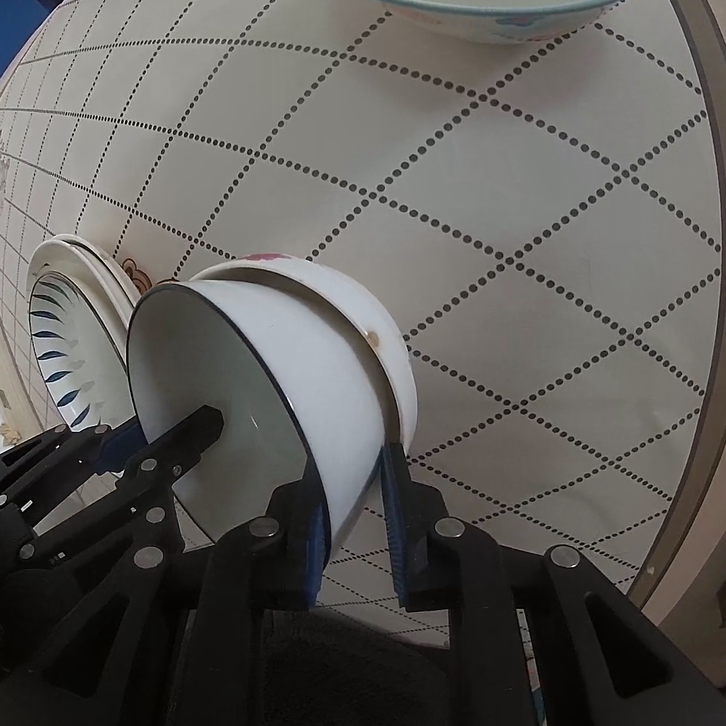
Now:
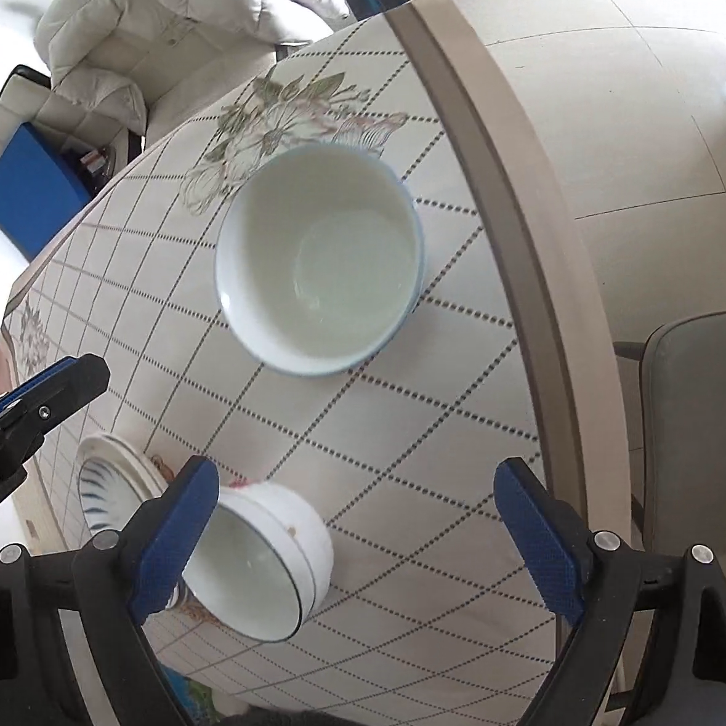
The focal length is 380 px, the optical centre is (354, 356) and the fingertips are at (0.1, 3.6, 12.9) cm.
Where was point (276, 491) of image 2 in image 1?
[329, 275]
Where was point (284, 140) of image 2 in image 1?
out of view
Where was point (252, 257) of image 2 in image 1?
out of view
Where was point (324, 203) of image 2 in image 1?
out of view
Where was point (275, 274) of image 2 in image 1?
out of view
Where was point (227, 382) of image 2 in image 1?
[248, 124]
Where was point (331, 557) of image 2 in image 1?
[414, 393]
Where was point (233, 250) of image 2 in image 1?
out of view
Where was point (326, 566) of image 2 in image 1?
[412, 404]
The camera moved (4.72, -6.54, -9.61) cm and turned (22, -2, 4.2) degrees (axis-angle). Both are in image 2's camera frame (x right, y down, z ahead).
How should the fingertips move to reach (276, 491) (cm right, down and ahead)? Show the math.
In image 1: (329, 275)
Lens distortion: too large to triangulate
Depth ≈ 24.3 cm
Right of the camera ≈ -5.3 cm
Down from the camera ≈ 9.2 cm
Offset = (right, down, depth) - fingertips = (-5.3, 9.2, 24.3) - (0.1, 3.6, 12.9) = (-5.4, 5.6, 11.4) cm
Between the fingers? no
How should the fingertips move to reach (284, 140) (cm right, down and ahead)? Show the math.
In image 1: out of view, so can't triangulate
Depth ≈ 24.6 cm
Right of the camera ≈ -5.2 cm
Down from the camera ≈ -16.1 cm
Offset = (right, down, depth) - fingertips = (-5.2, -16.1, 24.6) - (0.1, 3.6, 12.9) = (-5.3, -19.7, 11.7) cm
Between the fingers? no
